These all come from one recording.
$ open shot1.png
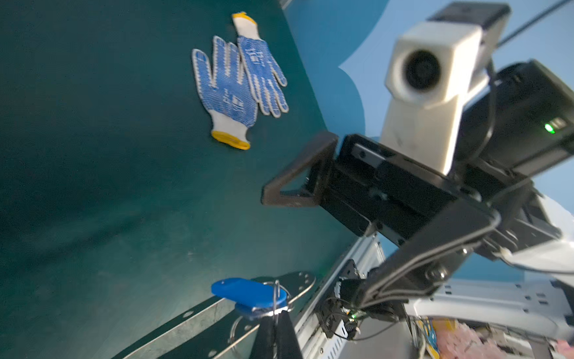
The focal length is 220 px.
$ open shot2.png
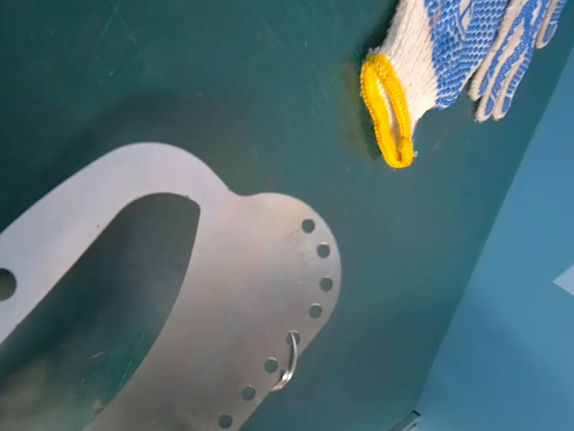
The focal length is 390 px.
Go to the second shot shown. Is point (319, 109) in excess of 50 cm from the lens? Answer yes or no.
No.

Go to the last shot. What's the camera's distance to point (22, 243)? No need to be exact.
10 cm.

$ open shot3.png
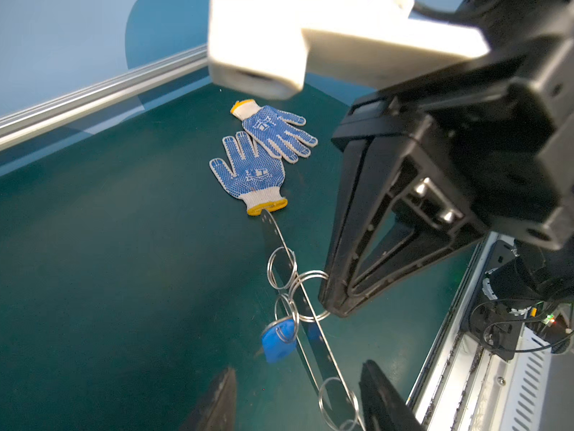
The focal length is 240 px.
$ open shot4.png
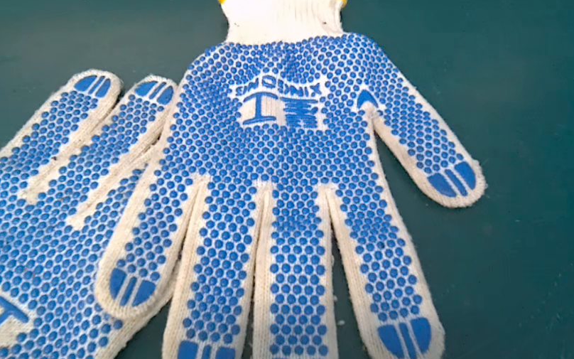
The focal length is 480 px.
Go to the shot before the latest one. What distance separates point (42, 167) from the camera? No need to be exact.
46 cm.

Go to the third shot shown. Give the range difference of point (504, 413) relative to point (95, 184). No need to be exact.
-17 cm.

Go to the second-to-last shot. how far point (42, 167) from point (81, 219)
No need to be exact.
15 cm.

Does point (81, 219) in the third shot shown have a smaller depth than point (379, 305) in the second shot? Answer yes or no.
No.

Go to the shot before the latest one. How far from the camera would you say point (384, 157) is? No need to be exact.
10 cm.

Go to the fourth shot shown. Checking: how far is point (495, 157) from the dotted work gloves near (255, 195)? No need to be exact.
12 cm.

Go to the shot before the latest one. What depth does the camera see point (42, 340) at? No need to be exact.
30 cm.

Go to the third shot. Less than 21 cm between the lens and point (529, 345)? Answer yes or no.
No.

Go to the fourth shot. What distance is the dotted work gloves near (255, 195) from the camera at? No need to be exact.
20 cm.

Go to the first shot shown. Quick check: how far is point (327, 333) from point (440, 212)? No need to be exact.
40 cm.

